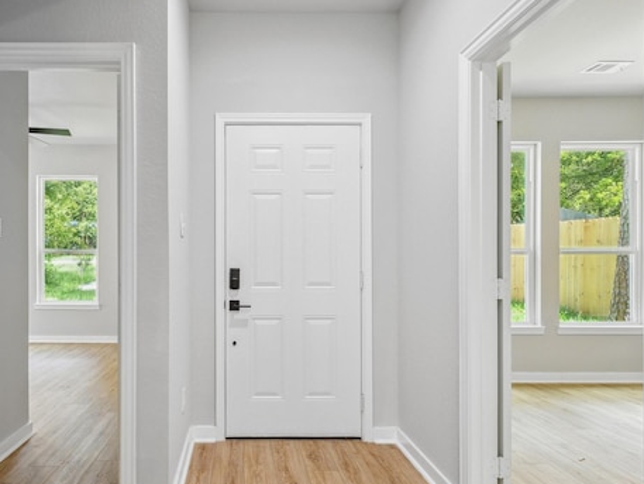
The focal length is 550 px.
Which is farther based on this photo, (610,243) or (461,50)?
(610,243)

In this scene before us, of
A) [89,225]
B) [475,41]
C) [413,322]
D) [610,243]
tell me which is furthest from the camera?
[89,225]

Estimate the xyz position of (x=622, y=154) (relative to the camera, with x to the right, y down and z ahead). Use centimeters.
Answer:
(296, -86, 545)

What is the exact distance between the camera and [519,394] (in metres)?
4.83

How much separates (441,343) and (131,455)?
1.55 meters

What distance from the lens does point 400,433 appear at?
3418 mm

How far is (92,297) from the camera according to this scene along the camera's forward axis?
773cm

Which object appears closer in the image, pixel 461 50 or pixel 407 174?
pixel 461 50

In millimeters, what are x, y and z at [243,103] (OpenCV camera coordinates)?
(-506, -885, 3579)

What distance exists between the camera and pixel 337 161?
361cm

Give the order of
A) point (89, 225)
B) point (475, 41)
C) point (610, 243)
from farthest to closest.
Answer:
point (89, 225), point (610, 243), point (475, 41)

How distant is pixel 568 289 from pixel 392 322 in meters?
2.76

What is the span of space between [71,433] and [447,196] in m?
2.90

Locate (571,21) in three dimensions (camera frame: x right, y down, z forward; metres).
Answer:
(1.65, -1.45, 3.70)

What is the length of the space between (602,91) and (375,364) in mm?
3545

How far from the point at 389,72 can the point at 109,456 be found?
2945mm

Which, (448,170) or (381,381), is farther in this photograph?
(381,381)

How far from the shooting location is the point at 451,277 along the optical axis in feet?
8.56

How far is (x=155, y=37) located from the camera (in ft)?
8.21

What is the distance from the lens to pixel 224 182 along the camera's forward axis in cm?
356

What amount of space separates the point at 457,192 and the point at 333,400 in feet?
5.56

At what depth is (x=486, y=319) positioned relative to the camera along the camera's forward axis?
2389 mm

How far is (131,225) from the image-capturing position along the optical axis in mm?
2452
